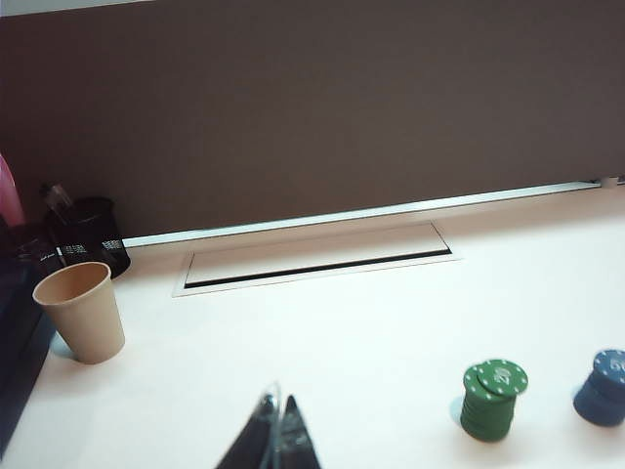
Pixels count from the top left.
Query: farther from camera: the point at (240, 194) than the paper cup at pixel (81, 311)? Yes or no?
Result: yes
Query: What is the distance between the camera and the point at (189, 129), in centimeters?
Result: approx. 62.0 cm
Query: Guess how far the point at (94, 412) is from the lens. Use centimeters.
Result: approx. 43.4 cm
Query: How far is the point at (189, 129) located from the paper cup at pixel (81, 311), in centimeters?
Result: approx. 28.7 cm
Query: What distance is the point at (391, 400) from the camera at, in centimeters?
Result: approx. 41.2 cm
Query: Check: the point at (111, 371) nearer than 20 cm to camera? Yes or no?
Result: no
